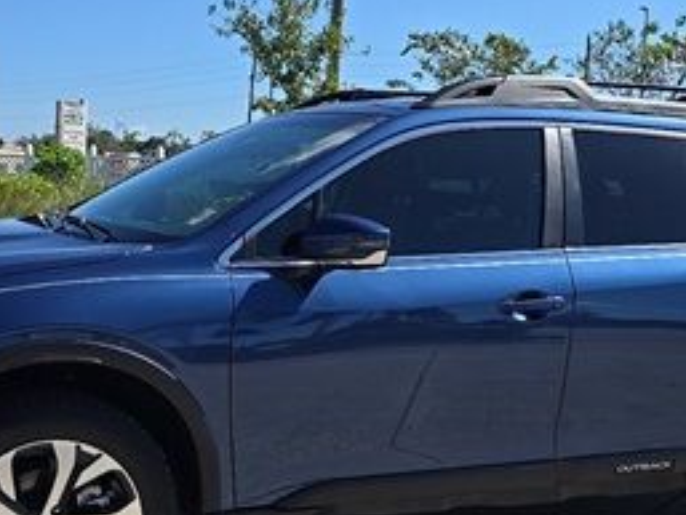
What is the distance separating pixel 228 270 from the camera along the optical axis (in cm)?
388

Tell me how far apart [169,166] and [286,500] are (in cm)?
158

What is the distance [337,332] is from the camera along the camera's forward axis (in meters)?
3.95

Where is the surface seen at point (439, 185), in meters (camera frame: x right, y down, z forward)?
(0.32, -0.23, 4.34)

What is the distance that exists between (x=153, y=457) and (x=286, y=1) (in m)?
15.2

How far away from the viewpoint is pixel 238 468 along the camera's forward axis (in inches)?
153

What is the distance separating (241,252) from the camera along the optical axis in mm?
3923

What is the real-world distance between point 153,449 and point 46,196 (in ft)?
52.0

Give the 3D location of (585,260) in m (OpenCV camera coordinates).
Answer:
(0.83, 0.01, 4.46)

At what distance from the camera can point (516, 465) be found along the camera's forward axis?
4347 mm

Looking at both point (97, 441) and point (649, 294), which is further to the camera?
point (649, 294)

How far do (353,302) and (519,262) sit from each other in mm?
662

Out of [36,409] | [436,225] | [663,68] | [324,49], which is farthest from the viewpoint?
[663,68]

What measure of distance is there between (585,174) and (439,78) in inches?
936

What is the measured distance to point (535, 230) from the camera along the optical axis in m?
4.44

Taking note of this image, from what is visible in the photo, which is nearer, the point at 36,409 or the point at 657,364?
the point at 36,409

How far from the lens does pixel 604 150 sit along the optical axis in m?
4.70

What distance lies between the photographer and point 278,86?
18418 millimetres

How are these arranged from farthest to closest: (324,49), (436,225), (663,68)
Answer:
(663,68) → (324,49) → (436,225)

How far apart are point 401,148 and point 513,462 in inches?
43.9

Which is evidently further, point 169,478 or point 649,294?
point 649,294

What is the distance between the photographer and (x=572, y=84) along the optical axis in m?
4.86

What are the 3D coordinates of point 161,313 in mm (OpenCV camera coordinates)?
(-524, 163, 3740)
